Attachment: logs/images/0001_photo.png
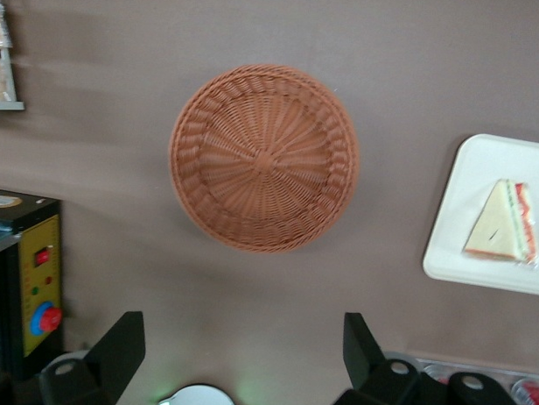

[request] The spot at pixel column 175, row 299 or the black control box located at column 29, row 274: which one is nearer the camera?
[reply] Closer: the black control box located at column 29, row 274
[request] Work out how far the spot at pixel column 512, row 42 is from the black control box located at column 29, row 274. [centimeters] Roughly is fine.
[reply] About 84 centimeters apart.
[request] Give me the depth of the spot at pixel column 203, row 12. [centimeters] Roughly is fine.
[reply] It's roughly 52 centimeters from the lens.
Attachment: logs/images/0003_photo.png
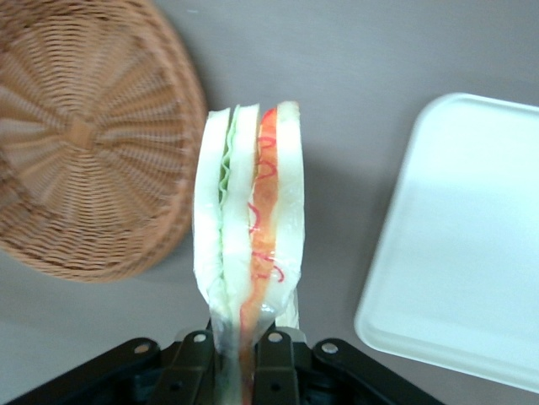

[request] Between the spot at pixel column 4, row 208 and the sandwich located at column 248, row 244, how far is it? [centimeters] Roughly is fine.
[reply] I'd say 36 centimeters.
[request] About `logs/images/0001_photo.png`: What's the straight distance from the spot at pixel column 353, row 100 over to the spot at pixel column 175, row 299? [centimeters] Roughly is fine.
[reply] roughly 49 centimeters
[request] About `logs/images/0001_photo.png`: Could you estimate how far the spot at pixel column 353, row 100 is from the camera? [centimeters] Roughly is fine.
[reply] I'd estimate 55 centimeters.
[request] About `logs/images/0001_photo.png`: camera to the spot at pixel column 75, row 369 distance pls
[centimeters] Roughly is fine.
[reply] Somewhere near 10 centimeters.
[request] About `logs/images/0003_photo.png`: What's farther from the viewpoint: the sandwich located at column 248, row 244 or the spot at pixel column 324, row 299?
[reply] The spot at pixel column 324, row 299.
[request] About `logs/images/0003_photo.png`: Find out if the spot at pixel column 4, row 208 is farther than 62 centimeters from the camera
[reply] No
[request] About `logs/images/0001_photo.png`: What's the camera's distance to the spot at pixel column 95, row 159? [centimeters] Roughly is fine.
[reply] About 59 centimeters.
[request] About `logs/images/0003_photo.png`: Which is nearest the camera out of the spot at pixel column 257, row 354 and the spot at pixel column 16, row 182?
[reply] The spot at pixel column 257, row 354 is nearer.
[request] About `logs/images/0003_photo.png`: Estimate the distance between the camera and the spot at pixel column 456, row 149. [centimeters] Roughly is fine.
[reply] Roughly 29 centimeters from the viewpoint.
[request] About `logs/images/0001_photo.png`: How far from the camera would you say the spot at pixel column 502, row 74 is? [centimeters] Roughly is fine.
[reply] It's roughly 53 centimeters from the lens.
